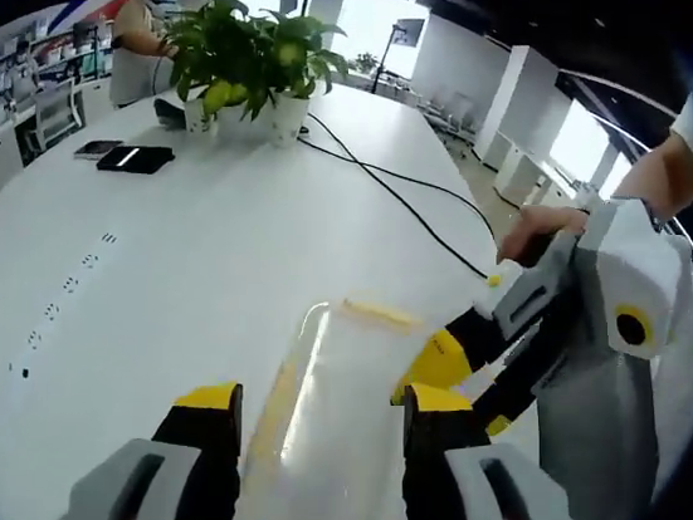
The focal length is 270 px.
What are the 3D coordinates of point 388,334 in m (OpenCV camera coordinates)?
(0.043, 0.076, 0.265)

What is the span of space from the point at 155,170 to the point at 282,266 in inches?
12.05

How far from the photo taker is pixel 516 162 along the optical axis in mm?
2913

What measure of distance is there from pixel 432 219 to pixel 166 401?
464 millimetres

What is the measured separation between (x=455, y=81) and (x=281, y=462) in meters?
5.411

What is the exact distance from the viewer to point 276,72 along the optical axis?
0.379 meters

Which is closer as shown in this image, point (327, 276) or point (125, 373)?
point (125, 373)

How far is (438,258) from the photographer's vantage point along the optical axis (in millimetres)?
383

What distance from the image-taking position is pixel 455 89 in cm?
387.5

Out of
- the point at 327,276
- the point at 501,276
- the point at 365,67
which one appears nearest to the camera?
the point at 501,276

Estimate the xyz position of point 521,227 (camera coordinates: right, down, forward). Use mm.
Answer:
(97, -18, 123)

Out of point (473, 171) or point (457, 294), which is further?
point (473, 171)

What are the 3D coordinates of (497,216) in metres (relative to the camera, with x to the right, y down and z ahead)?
(1.790, -0.513, 2.756)

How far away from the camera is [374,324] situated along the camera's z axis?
0.881 ft

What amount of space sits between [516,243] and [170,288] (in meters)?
0.290

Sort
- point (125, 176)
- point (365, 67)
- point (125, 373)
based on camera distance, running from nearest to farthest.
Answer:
point (125, 373) < point (125, 176) < point (365, 67)

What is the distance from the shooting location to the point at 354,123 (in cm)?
76.6

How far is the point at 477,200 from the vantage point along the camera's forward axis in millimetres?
2874

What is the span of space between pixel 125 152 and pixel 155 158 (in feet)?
0.311

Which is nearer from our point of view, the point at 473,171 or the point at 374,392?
the point at 374,392

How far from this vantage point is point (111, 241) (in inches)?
9.21

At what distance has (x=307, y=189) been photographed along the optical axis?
414mm

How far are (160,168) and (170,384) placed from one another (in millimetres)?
373
